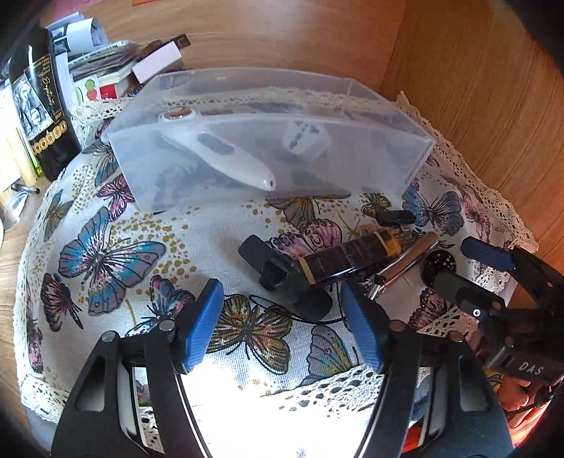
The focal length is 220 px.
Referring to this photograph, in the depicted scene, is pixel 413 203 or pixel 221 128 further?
pixel 413 203

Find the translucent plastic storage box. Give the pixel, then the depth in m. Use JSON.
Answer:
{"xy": [267, 141], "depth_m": 0.124}

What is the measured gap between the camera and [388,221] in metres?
0.174

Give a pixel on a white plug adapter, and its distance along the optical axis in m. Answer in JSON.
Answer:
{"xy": [303, 139], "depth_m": 0.129}

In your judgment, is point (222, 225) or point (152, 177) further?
point (222, 225)

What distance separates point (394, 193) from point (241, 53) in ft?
1.107

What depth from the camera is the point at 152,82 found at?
153 mm

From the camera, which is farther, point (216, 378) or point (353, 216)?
point (353, 216)

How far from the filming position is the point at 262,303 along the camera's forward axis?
0.119m

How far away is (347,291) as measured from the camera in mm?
103

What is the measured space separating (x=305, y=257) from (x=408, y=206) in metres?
0.140

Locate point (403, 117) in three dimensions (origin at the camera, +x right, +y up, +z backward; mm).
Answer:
(123, 111, -174)

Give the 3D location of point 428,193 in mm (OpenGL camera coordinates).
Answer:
(179, 41, -220)

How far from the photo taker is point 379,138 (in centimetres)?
13.9

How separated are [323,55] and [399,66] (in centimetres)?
17.5

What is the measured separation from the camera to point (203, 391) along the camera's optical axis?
0.269 ft

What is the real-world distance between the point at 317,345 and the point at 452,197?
0.225m

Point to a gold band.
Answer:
[388, 243]

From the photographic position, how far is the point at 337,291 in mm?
129

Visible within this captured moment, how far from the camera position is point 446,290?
10.4 cm
